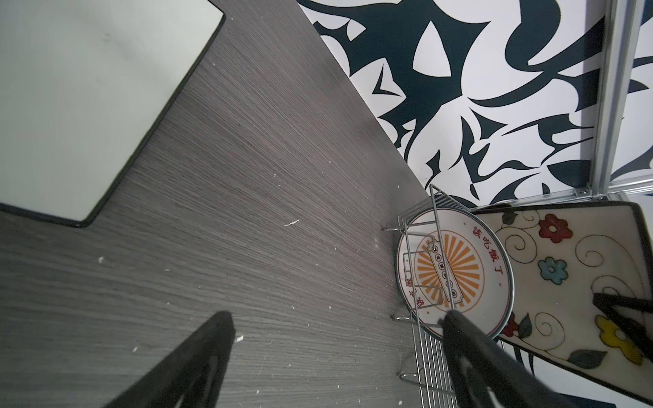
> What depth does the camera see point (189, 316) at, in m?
0.173 m
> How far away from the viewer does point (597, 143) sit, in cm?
52.7 cm
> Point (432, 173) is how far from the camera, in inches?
28.6 in
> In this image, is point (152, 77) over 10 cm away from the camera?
yes
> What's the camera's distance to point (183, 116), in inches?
7.9 in
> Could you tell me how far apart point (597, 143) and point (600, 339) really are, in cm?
45.5 cm
